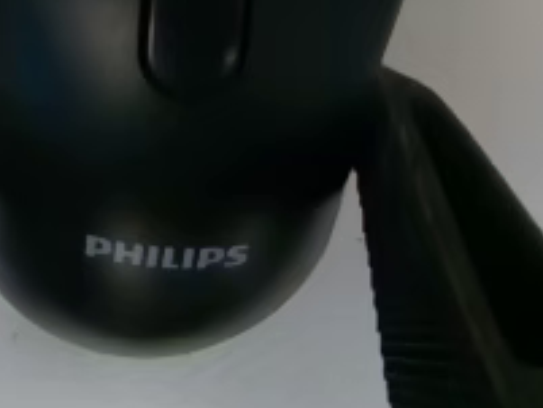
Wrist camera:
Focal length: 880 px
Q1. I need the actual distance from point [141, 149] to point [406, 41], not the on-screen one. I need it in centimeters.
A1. 8.1 centimeters.

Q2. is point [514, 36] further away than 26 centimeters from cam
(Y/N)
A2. N.

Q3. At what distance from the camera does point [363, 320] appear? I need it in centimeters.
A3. 19.6 centimeters.

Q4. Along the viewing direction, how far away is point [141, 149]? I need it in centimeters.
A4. 10.0 centimeters.

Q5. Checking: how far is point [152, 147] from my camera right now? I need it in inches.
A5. 4.0 inches.

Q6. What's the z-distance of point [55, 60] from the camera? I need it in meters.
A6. 0.095 meters.

